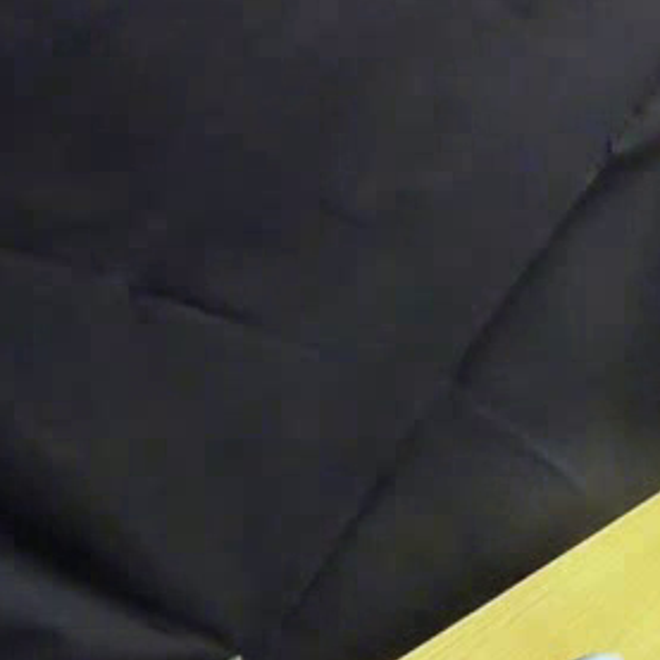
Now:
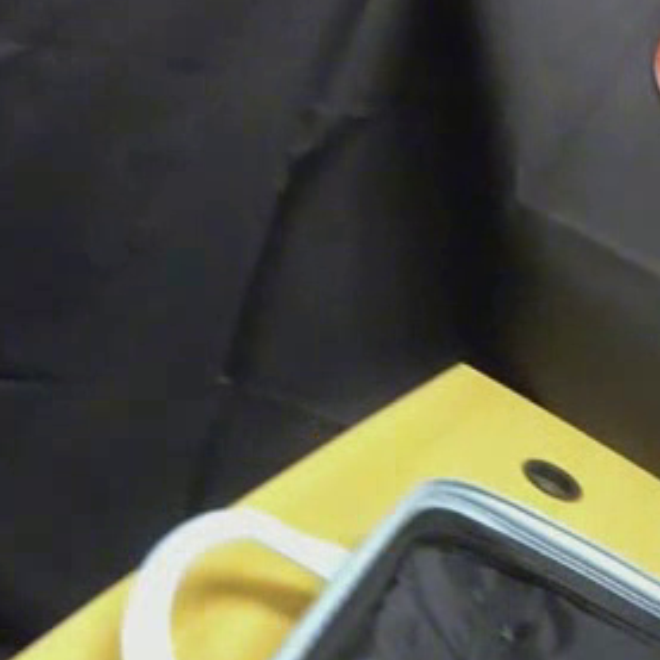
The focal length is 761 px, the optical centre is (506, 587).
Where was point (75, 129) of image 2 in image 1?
[377, 45]
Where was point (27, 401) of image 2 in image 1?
[216, 346]
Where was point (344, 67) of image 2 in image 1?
out of view
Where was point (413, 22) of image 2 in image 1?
out of view
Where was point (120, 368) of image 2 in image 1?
[339, 339]
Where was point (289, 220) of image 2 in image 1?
[589, 227]
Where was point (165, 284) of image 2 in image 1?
[424, 258]
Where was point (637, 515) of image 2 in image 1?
out of view
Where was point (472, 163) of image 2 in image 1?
out of view
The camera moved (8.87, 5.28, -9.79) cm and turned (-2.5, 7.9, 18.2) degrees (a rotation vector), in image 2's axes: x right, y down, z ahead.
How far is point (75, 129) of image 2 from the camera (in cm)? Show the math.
Same point in image 1: (377, 45)
Lens distortion: too large to triangulate
Estimated depth ≈ 42.9 cm
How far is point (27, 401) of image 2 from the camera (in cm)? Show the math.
Same point in image 1: (216, 346)
Lens distortion: too large to triangulate
Estimated depth ≈ 56.8 cm
